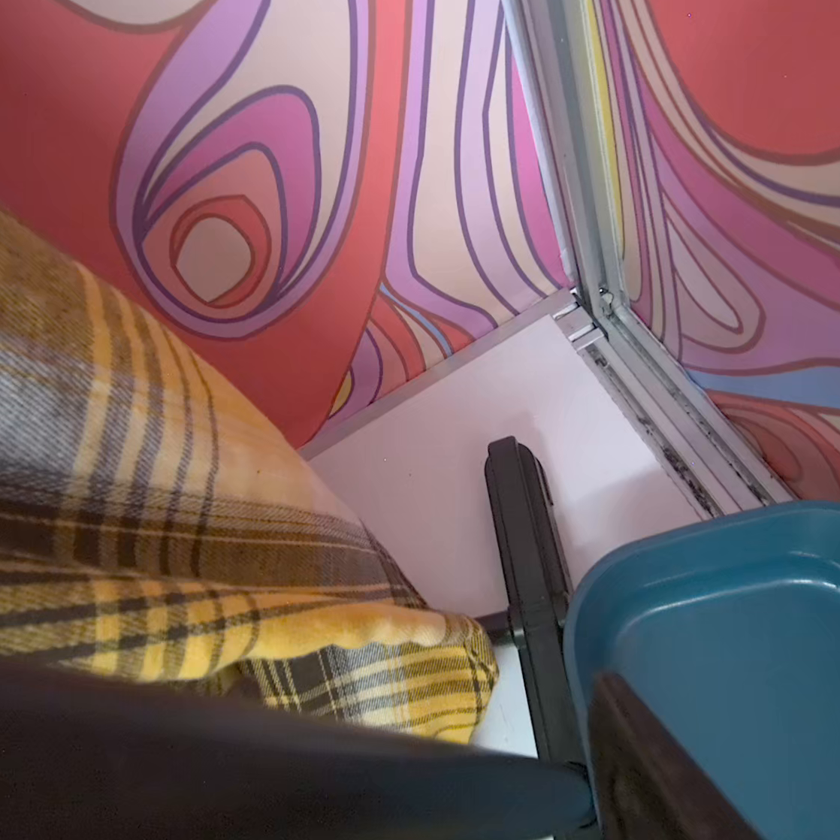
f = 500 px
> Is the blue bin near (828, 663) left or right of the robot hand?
The blue bin near (828, 663)? right.
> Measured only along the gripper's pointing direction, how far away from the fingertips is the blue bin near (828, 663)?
The blue bin near (828, 663): 4.4 inches.
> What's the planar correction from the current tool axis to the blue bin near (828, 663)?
Shift 7.7 inches right and 5.0 inches down.
